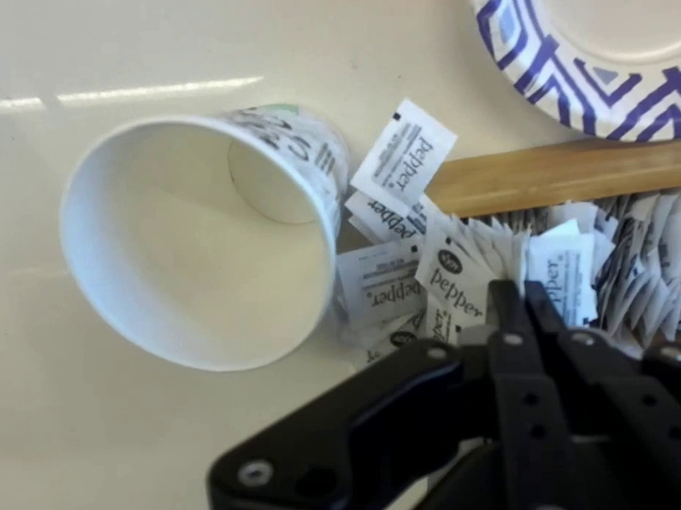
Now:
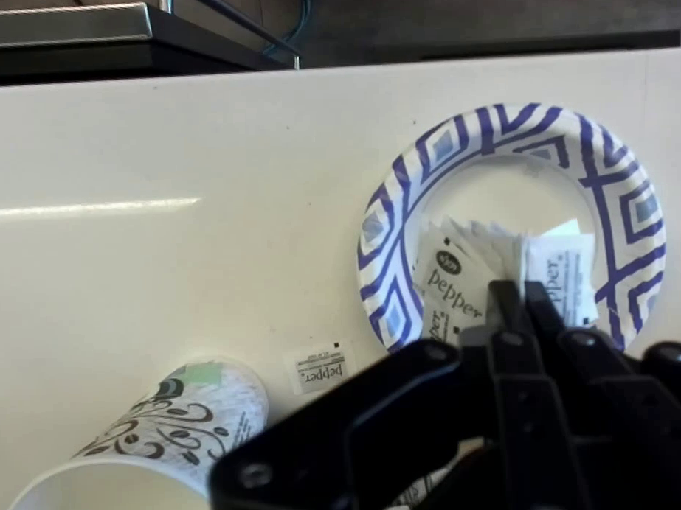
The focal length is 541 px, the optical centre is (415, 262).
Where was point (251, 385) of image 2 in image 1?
[331, 130]
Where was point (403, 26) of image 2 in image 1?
out of view
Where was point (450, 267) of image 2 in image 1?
moved
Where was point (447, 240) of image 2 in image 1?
moved
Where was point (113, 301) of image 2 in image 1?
[170, 36]
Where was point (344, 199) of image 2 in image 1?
out of view
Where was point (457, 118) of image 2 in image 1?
out of view
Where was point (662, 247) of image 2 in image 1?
out of view
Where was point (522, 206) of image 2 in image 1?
out of view
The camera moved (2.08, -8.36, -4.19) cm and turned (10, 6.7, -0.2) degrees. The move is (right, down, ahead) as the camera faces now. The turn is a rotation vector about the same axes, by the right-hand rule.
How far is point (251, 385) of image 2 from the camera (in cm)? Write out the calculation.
Same point in image 1: (331, 130)
Lens distortion: small
Corrected for the turn = (331, 130) rotated by (-10, -6.7, 0.2) degrees = (268, 225)
Shift in y = 225 - 385 = -160 px
Pixels from centre = 225 - 262 = -37 px
Depth = (focal length * move down - pixels from centre * move ahead) / shift = (541 * (-8.36) - (-37) * (-4.19)) / (-160) = (-4522.76 - 155.03) / (-160) = -4677.79 / (-160) = 29.2 cm
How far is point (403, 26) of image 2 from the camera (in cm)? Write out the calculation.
Same point in image 1: out of view, so can't triangulate
Estimated depth ~ 110.0 cm
